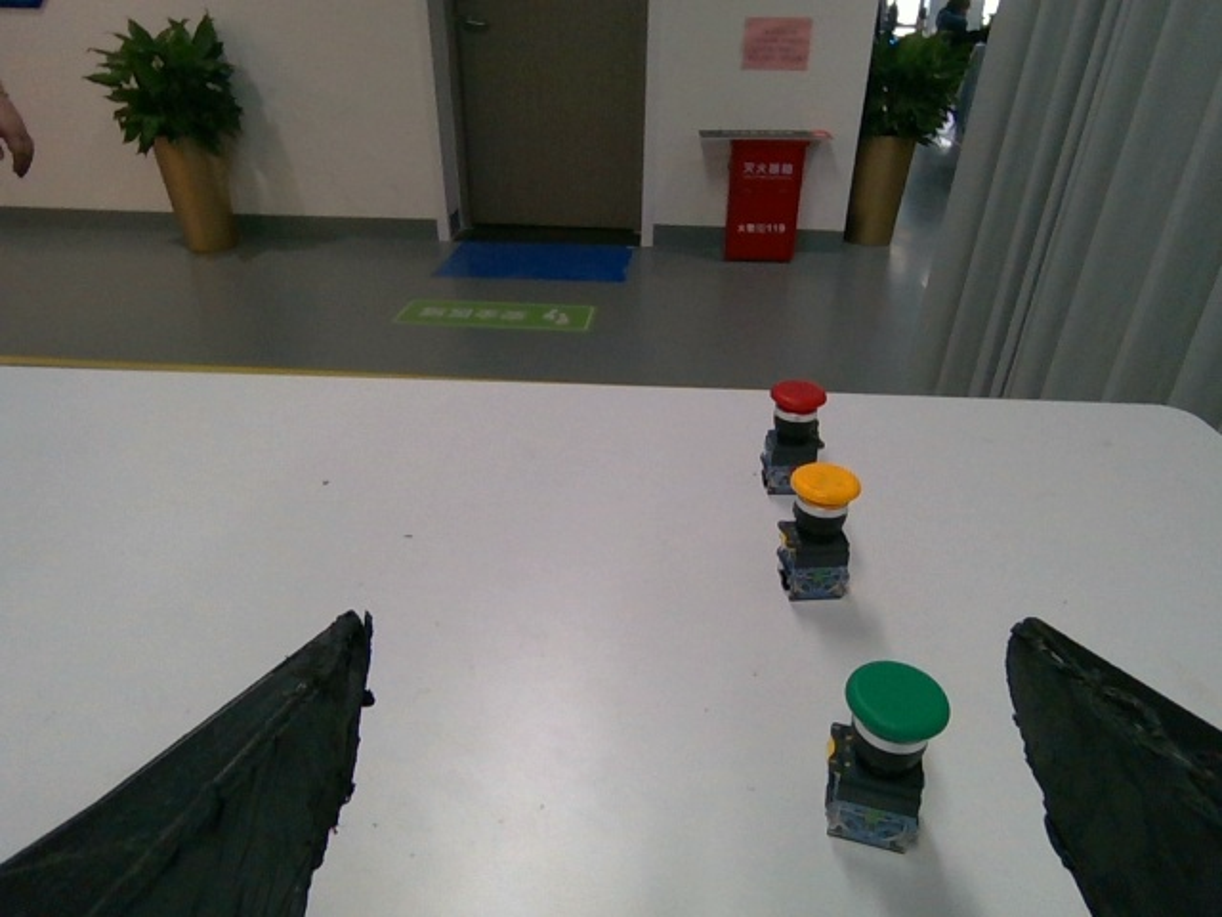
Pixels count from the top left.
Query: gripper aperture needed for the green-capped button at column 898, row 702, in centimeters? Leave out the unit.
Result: 3.5
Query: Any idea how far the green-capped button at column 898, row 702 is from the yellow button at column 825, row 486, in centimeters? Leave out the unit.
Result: 15.4
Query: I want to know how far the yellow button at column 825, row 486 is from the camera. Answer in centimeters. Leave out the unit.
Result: 40.7
